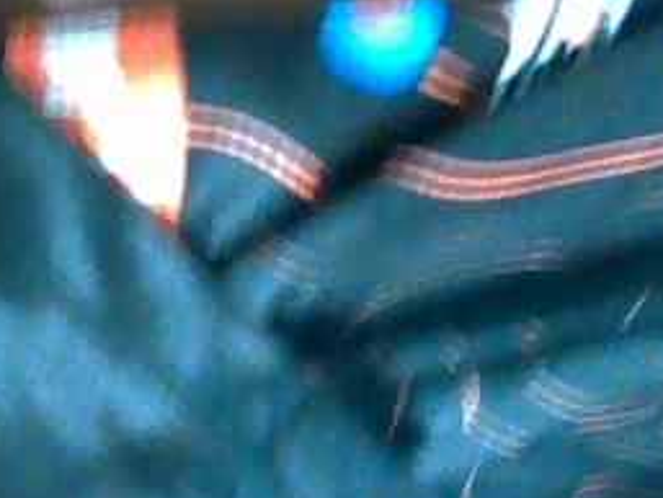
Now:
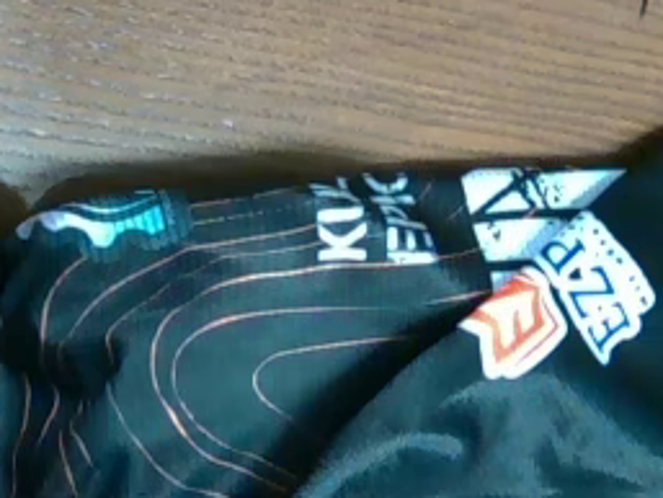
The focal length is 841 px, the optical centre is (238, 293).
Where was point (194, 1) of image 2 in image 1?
out of view
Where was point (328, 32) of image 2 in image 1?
out of view
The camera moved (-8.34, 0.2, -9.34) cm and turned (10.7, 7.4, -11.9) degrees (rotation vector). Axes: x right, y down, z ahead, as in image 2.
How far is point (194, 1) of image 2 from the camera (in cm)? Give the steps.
Match in image 1: out of view, so can't triangulate
Estimated depth ≈ 19.8 cm
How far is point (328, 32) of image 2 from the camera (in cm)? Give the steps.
Match in image 1: out of view, so can't triangulate
Estimated depth ≈ 20.7 cm
